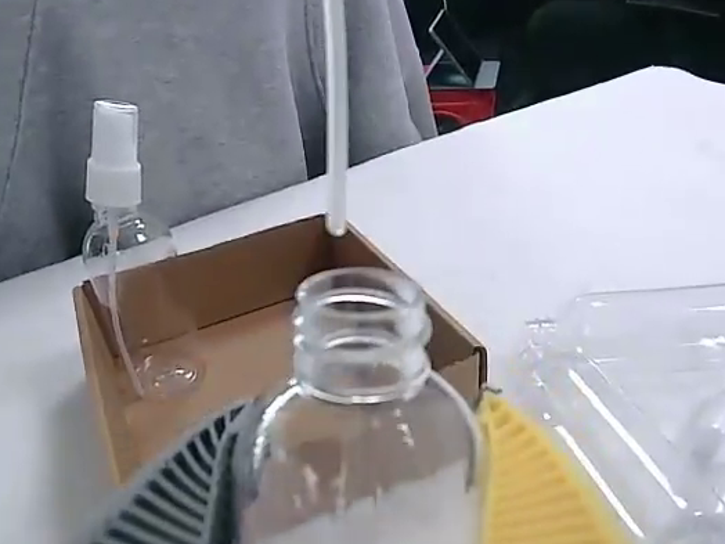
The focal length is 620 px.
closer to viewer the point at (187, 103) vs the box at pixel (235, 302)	box at pixel (235, 302)
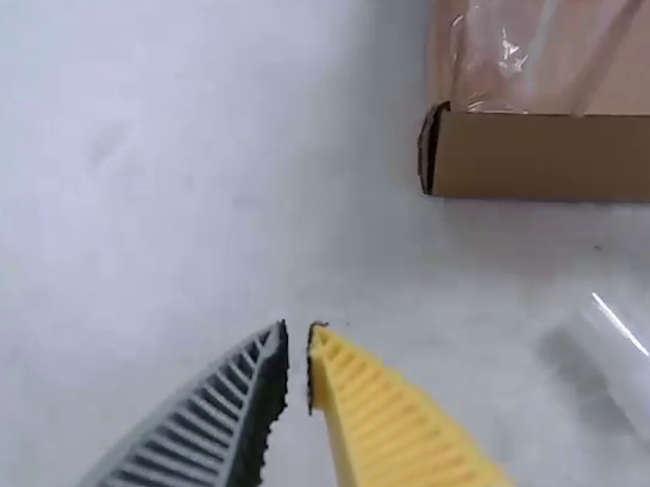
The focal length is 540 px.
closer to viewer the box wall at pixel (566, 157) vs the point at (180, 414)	point at (180, 414)
